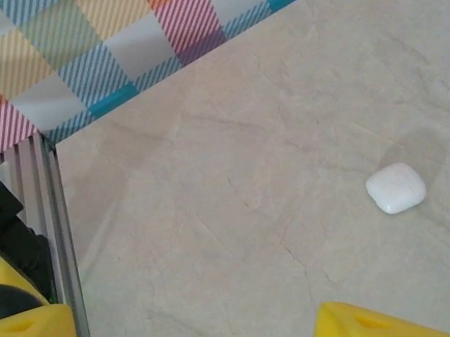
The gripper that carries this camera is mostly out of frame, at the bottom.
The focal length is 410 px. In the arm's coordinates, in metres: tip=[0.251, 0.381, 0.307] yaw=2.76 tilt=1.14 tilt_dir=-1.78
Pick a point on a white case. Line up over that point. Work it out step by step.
White case: at (396, 188)
Where the gripper would land: below the image
Gap right in the image ~ 0.104 m
Gap up in the image ~ 0.185 m
Image right, in the arm's axes = (cos(yaw), sin(yaw)) = (cos(2.76), sin(2.76)) = (-0.928, 0.372)
Image up, in the arm's axes = (-sin(yaw), cos(yaw)) = (-0.372, -0.928)
Move = gap right * image right + gap up * image up = 0.104 * (-0.928, 0.372) + 0.185 * (-0.372, -0.928) = (-0.165, -0.133) m
New position = tip + move = (0.251, 0.381) + (-0.165, -0.133) = (0.086, 0.248) m
Distance to move = sqrt((-0.165)**2 + (-0.133)**2) = 0.212 m
Lined up before the move (within 0.02 m)? 0.212 >= 0.02, so no
